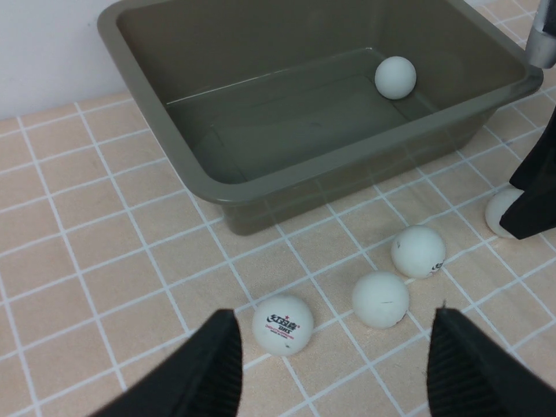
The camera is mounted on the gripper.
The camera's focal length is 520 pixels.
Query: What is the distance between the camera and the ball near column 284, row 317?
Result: 32 centimetres
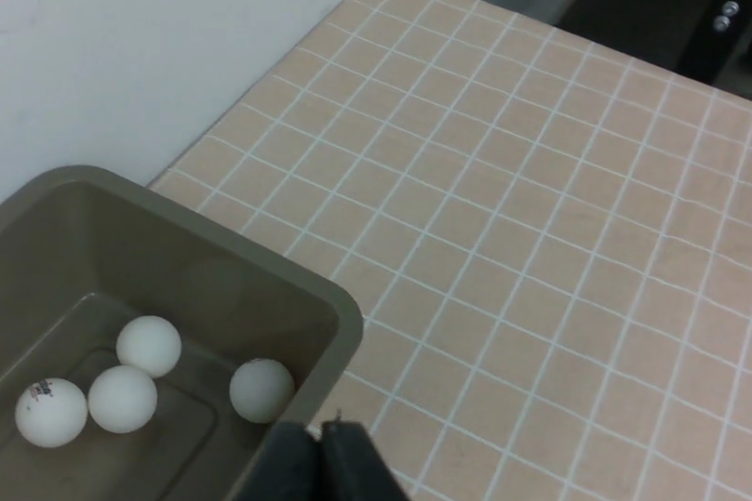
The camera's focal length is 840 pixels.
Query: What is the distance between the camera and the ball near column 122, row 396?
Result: 49 centimetres
